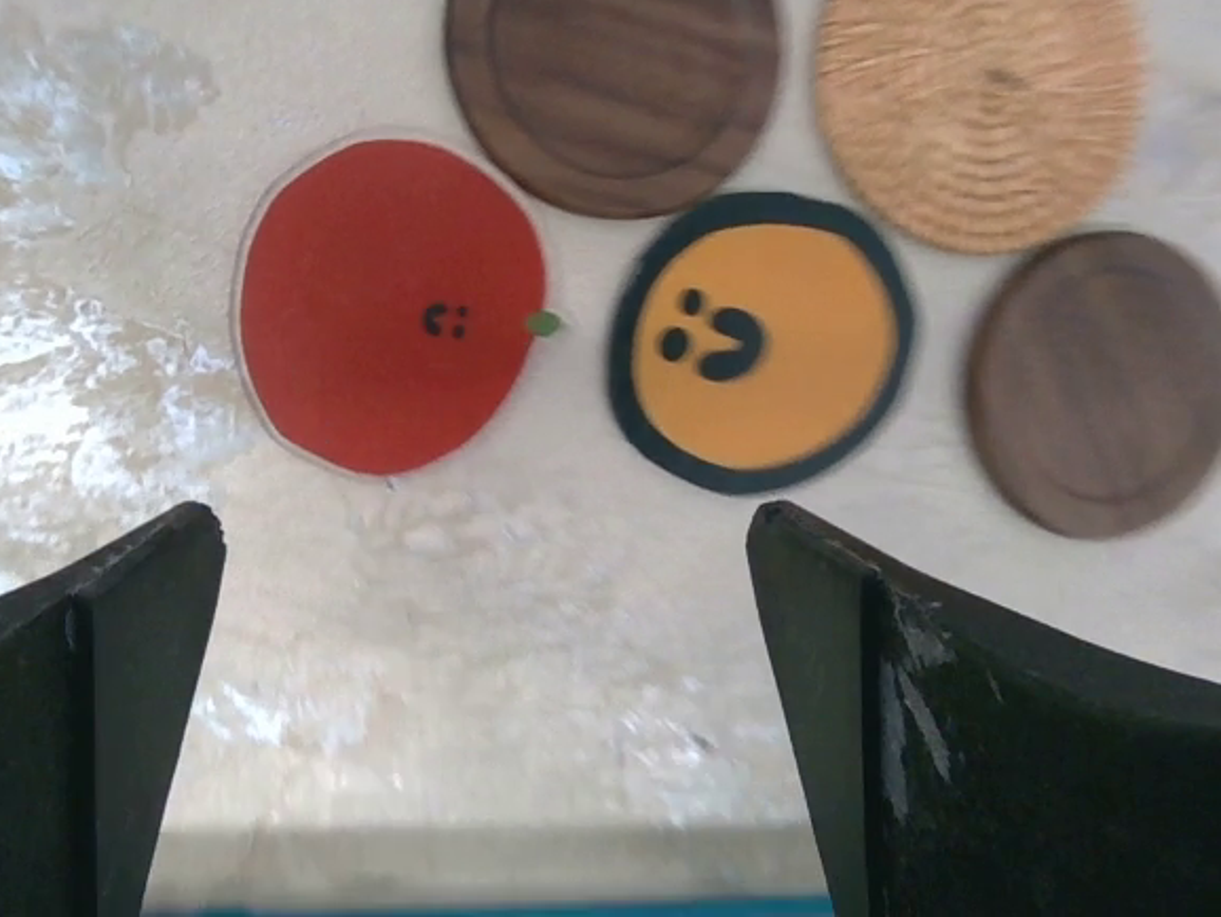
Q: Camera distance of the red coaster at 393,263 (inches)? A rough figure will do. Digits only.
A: 9
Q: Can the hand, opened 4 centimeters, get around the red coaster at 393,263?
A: No
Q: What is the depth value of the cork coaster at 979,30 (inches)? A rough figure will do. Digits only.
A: 10
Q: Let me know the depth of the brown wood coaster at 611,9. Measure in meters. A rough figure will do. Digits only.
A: 0.23
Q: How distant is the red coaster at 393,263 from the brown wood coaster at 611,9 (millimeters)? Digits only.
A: 85
